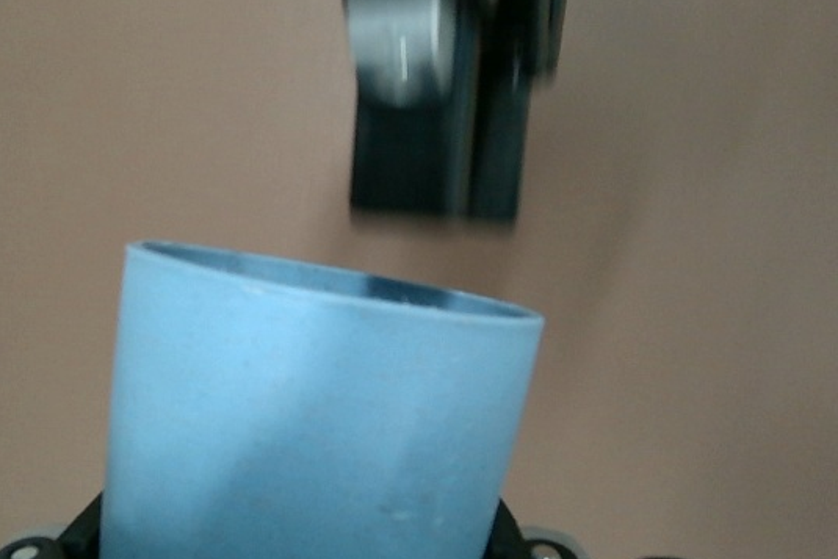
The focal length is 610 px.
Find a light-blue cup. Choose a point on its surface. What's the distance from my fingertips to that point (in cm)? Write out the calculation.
Where the fingertips would meet: at (303, 503), depth ≈ 16.4 cm
Light-blue cup: at (314, 417), depth ≈ 9.3 cm
Forward = object depth - fingertip depth = 9.3 - 16.4 = -7.1 cm
Right of the fingertips ≈ 0.6 cm
Down from the fingertips ≈ -4.0 cm
Straight-line distance = √(forward² + right² + down²) = √((-7.1)² + 0.6² + (-4.0)²) = 8.2 cm
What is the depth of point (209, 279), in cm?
9.2
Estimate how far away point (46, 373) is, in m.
0.510
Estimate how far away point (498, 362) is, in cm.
10.3
